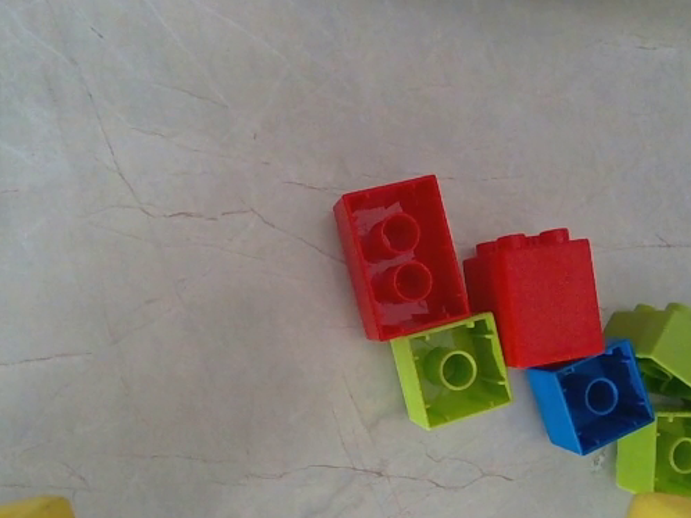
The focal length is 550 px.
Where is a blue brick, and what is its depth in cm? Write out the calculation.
Position in the image: (591, 399)
Endpoints: (543, 417), (642, 381)
Size in the image = sqrt((642 - 543)**2 + (417 - 381)**2) = 105 px
Real size ~ 3.6 cm
Depth = focal length * real size / size in the image = 550 * 3.6 / 105 = 18.9 cm
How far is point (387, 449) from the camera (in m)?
0.196
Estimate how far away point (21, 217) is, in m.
0.173
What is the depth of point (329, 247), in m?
0.192
